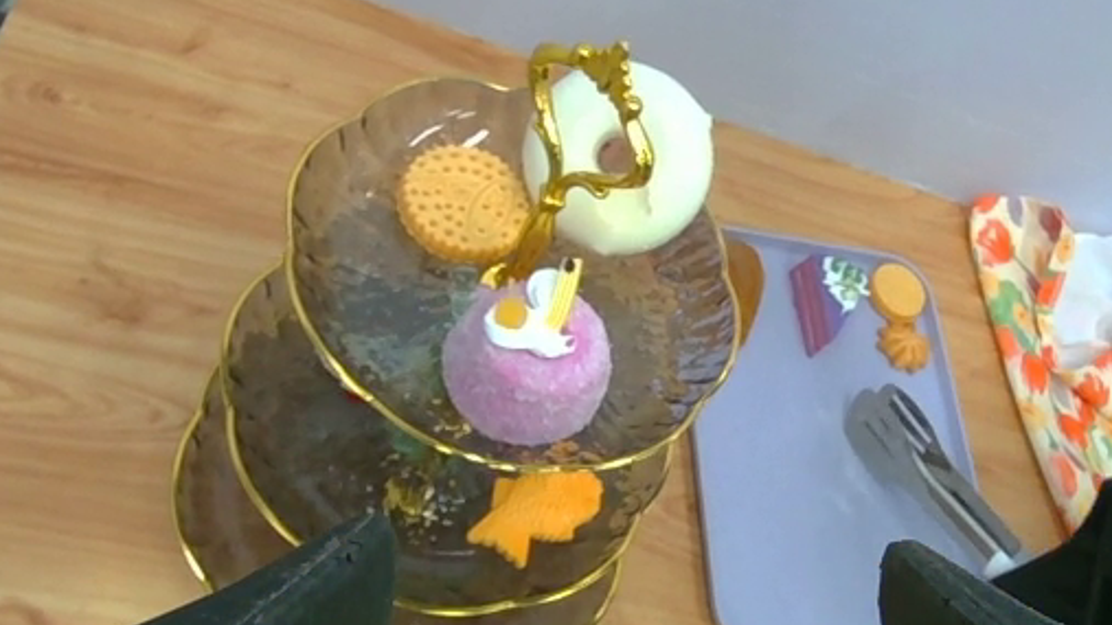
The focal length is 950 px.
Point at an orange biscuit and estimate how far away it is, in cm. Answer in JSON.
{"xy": [463, 202], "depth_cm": 33.3}
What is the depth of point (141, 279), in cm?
51.9
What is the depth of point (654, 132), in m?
0.332
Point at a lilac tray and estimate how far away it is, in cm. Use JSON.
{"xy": [799, 518], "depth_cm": 61.8}
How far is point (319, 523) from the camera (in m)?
0.365
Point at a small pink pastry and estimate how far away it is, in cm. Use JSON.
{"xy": [523, 367], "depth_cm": 29.6}
